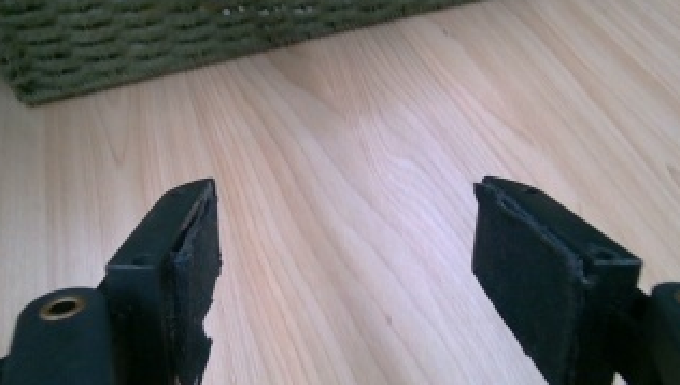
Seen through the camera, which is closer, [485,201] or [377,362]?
[485,201]

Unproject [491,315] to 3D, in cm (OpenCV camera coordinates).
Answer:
(7.0, 5.7, 22.5)

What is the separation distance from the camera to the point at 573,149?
0.278 metres

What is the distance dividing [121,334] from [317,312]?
0.161 metres

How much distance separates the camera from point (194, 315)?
79 mm

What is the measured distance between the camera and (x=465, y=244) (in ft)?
0.800

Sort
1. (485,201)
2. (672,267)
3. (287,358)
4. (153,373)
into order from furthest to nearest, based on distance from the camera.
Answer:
1. (672,267)
2. (287,358)
3. (485,201)
4. (153,373)

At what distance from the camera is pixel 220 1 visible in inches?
10.83

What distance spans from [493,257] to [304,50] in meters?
0.252

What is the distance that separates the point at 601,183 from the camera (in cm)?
26.6

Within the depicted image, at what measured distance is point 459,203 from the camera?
0.256 metres

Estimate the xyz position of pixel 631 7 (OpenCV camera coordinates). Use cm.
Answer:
(21.2, -13.5, 35.0)

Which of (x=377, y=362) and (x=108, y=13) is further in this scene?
(x=108, y=13)

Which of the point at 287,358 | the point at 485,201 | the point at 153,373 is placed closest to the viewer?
the point at 153,373

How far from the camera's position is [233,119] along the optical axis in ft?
0.926

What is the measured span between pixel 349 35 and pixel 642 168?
7.73 inches

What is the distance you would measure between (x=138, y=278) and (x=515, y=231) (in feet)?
0.213

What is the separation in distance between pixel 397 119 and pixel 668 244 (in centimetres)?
15.4

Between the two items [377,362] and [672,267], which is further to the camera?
[672,267]

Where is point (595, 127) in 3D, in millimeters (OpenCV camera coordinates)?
(151, -39, 287)

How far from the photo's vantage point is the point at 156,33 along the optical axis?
27.5 cm

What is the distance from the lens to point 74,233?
238mm

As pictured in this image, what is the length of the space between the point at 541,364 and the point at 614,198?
0.213m
